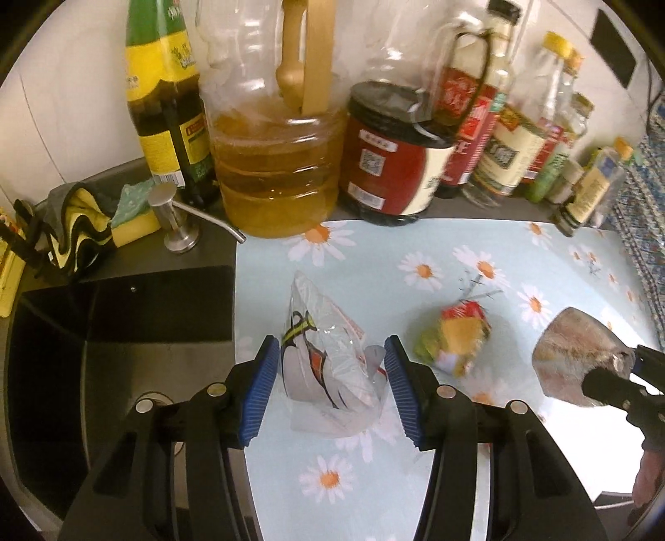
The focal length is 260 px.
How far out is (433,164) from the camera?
17.9 centimetres

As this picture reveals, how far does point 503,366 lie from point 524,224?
210mm

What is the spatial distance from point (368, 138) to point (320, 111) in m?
0.051

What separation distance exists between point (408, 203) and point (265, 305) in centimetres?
15.0

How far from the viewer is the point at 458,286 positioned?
21.8 cm

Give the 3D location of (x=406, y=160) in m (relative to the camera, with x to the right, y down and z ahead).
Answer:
(0.055, -0.089, 0.175)

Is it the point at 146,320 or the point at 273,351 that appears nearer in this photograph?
the point at 273,351

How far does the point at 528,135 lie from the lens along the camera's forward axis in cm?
17.0

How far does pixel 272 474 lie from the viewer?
5.21 inches

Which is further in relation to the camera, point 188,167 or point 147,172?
point 147,172

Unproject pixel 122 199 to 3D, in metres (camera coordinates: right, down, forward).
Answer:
(-0.234, -0.087, 0.203)

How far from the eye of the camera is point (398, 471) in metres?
0.140

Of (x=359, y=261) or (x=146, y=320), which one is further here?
(x=146, y=320)

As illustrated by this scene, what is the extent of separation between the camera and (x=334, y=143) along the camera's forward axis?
0.177m

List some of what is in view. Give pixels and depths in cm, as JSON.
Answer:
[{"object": "counter", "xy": [478, 246], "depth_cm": 24.5}, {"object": "sink", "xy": [116, 333], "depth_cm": 28.8}]

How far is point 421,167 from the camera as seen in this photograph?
180mm

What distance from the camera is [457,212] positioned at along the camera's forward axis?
26.7 centimetres

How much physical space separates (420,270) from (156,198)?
0.235 meters
